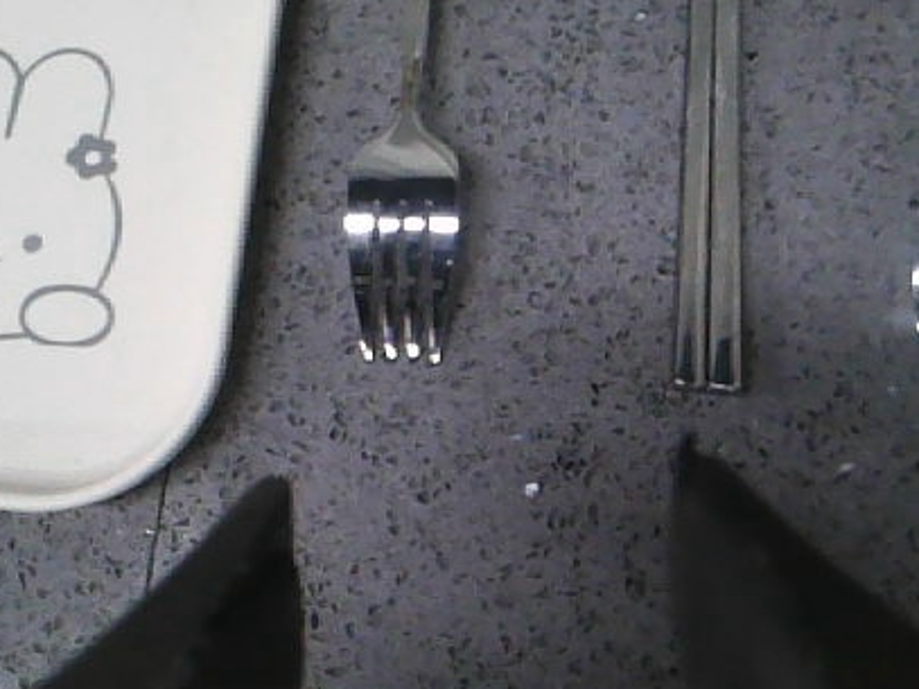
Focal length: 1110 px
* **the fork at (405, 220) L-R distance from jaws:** Left by 0.016 m
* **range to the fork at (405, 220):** 0.233 m
